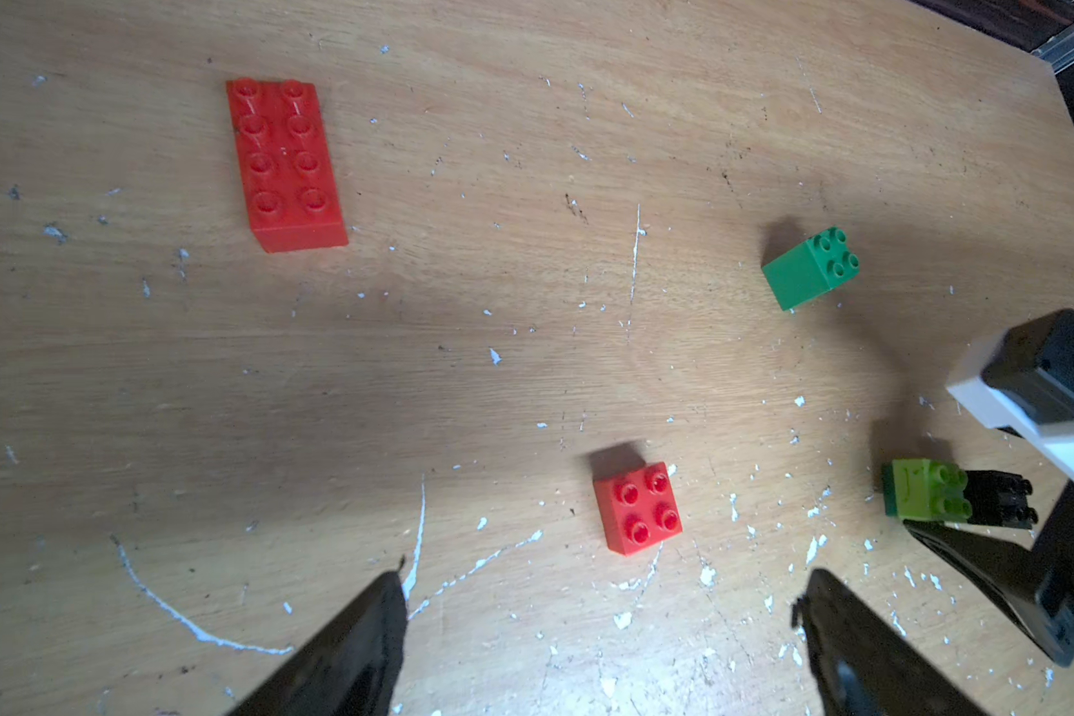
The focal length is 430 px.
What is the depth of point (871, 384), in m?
0.307
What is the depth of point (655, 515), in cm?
20.2
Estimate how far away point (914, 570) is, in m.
0.281
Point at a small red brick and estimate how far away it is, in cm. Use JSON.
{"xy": [636, 507], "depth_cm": 20.1}
